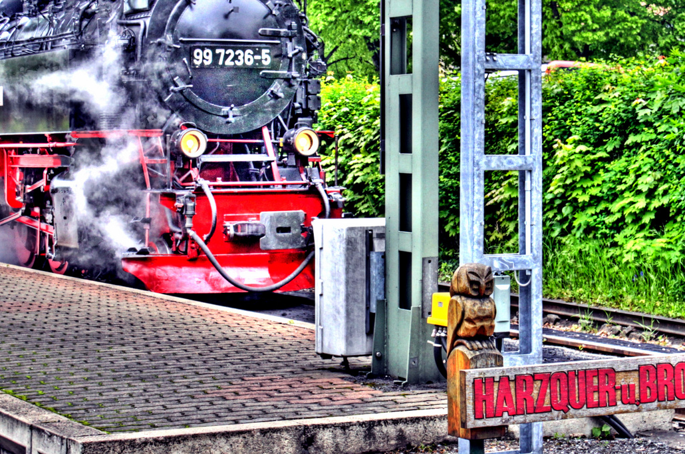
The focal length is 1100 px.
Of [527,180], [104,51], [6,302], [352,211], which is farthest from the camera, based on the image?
[352,211]

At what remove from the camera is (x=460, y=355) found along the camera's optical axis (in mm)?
4353

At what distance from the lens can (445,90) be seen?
45.7ft

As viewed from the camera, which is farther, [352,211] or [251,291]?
[352,211]

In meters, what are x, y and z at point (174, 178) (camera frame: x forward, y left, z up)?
(10.87, 1.67, 0.49)

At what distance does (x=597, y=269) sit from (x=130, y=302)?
4.79 metres

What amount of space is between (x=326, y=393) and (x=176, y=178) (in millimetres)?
5021

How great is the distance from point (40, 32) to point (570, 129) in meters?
6.39

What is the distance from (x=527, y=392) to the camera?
4.40m

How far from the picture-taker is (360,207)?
15626 millimetres

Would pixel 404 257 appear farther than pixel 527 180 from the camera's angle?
Yes

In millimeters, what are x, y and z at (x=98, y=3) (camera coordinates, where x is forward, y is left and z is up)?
(11809, 2660, 2427)

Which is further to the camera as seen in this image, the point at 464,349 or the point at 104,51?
the point at 104,51

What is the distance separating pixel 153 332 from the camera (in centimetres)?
821

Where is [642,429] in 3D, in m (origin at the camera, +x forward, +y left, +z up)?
(6.27, -1.69, -1.14)

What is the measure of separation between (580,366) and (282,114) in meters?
7.92

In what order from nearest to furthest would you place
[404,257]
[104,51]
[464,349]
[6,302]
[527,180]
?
[464,349], [527,180], [404,257], [6,302], [104,51]

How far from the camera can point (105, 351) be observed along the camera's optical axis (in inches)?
293

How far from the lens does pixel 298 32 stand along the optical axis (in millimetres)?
12160

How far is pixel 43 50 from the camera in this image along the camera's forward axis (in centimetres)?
1255

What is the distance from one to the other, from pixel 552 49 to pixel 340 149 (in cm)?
1536

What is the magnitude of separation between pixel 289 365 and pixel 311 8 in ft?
75.1

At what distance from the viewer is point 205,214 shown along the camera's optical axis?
1051cm
